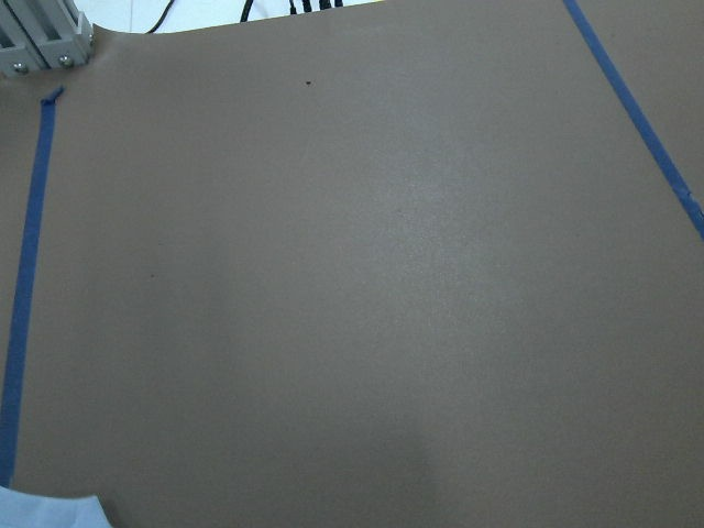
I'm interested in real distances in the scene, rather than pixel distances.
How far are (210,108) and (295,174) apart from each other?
87 millimetres

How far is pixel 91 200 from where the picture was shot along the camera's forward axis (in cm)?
32.4

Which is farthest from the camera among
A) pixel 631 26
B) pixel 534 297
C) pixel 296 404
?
pixel 631 26

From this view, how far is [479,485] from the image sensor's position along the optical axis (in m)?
0.238

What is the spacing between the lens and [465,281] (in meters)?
0.289

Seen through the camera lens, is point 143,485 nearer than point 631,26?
Yes

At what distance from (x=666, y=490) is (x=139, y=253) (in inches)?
11.92

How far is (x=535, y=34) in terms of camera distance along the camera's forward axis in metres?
0.387

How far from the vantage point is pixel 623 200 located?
12.29 inches

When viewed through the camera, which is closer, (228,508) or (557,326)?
(228,508)

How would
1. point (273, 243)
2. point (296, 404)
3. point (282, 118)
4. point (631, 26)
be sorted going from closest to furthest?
point (296, 404) < point (273, 243) < point (282, 118) < point (631, 26)

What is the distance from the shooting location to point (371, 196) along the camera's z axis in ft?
1.047

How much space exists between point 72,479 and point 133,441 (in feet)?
0.104

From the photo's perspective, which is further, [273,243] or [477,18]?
[477,18]

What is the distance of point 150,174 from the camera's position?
13.10 inches

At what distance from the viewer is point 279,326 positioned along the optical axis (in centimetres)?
27.9

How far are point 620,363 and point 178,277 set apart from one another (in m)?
0.246

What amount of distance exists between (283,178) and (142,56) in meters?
0.165

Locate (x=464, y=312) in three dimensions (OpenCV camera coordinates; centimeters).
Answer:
(6.1, 2.8, 27.9)

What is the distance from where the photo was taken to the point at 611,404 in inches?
10.00

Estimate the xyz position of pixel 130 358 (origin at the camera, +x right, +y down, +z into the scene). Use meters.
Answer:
(-0.120, 0.051, 0.273)

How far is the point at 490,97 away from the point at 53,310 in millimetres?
310

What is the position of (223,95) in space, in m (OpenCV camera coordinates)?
(-0.093, -0.120, 0.366)
